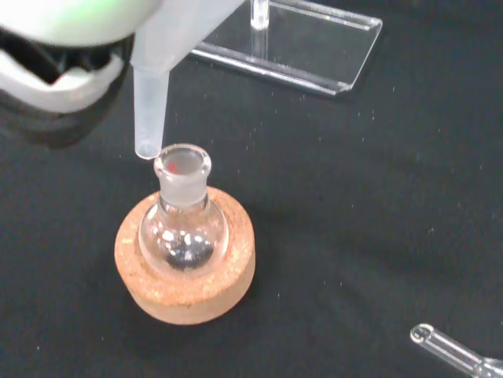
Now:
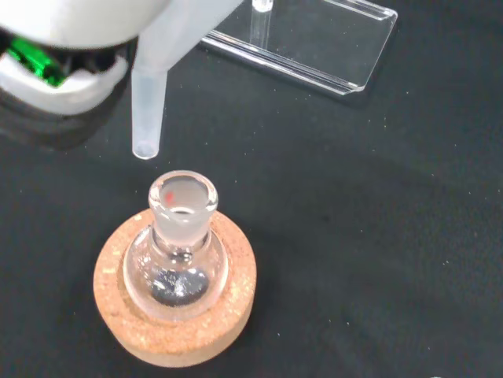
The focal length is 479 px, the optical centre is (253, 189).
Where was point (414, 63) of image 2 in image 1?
[399, 63]
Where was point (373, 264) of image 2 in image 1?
[364, 234]
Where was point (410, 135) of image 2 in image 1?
[396, 124]
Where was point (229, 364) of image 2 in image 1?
[235, 321]
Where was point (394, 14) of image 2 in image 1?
[379, 23]
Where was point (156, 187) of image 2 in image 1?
[159, 157]
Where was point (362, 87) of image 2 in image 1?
[351, 85]
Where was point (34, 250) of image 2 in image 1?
[65, 235]
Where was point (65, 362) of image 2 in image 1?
[93, 324]
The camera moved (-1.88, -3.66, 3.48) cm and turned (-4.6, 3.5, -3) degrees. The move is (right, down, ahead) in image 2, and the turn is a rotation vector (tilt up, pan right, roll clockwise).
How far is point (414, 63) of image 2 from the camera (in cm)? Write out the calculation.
In image 1: (399, 63)
Lens distortion: small
Corrected for the turn = (399, 63) rotated by (4.6, -3.5, 3) degrees = (378, 31)
Shift in x = 378 - 414 = -36 px
Pixels from centre = 378 - 253 = 125 px
Depth = (focal length * move right - pixels from centre * move ahead) / shift = (479 * (-1.88) - 125 * 3.48) / (-36) = (-900.52 - 435) / (-36) = -1335.52 / (-36) = 37.1 cm
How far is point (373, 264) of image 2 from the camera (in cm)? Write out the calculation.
In image 1: (364, 234)
Lens distortion: small
Corrected for the turn = (364, 234) rotated by (4.6, -3.5, 3) degrees = (332, 200)
Shift in y = 200 - 264 = -64 px
Pixels from centre = 200 - 189 = 11 px
Depth = (focal length * move down - pixels from centre * move ahead) / shift = (479 * (-3.66) - 11 * 3.48) / (-64) = (-1753.14 - 38.28) / (-64) = -1791.42 / (-64) = 28.0 cm
